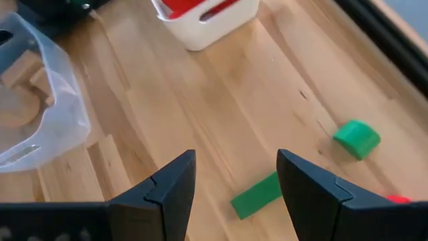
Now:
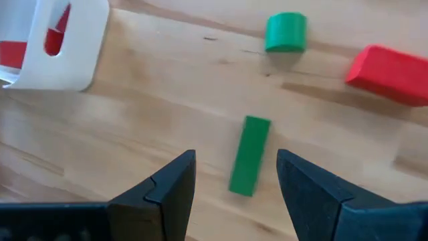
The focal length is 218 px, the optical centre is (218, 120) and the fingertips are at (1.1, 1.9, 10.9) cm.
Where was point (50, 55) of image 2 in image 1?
[199, 20]
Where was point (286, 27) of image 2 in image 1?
[361, 136]
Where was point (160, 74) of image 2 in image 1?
[249, 87]
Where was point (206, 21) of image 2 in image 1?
[311, 81]
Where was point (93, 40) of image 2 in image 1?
[227, 28]
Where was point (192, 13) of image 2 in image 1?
[308, 69]
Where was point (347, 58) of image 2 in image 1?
[384, 190]
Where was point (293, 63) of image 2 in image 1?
[344, 161]
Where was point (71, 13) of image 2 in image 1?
[234, 5]
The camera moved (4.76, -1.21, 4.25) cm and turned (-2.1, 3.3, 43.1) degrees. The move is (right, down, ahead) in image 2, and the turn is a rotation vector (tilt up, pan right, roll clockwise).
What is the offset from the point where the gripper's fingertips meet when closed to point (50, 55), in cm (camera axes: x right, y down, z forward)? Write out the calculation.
Same point in image 1: (199, 20)
Lens distortion: small
With the camera's turn undone = (199, 20) rotated by (2.1, -3.3, -43.1) degrees = (119, 55)
Disparity in x = 119 - 50 = 69 px
Pixels from centre = 119 - 218 = -99 px
Depth = (focal length · move right - pixels from centre · move ahead) / disparity = (218 · 4.76 - (-99) · 4.25) / 69 = (1037.68 - (-420.75)) / 69 = 1458.43 / 69 = 21.1 cm
Right of the camera ≈ -16.5 cm
Down from the camera ≈ -6.4 cm
Offset = (right, down, depth) - fingertips = (-16.5, -6.4, 21.1) - (1.1, 1.9, 10.9) = (-17.6, -8.3, 10.2) cm
If I closed now, would that point be between the fingertips? no
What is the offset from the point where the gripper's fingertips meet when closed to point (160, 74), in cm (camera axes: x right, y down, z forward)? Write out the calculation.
Same point in image 1: (249, 87)
Lens distortion: small
With the camera's turn undone = (249, 87) rotated by (2.1, -3.3, -43.1) degrees = (204, 72)
Disparity in x = 204 - 160 = 44 px
Pixels from centre = 204 - 218 = -14 px
Depth = (focal length · move right - pixels from centre · move ahead) / disparity = (218 · 4.76 - (-14) · 4.25) / 44 = (1037.68 - (-59.5)) / 44 = 1097.18 / 44 = 24.9 cm
Right of the camera = (x - centre x) · depth / focal length = (160 - 218) · 24.9 / 218 = -6.6 cm
Down from the camera = (y - centre y) · depth / focal length = (74 - 120) · 24.9 / 218 = -5.3 cm
Offset = (right, down, depth) - fingertips = (-6.6, -5.3, 24.9) - (1.1, 1.9, 10.9) = (-7.7, -7.2, 14.0) cm
If I closed now, would that point be between the fingertips? no
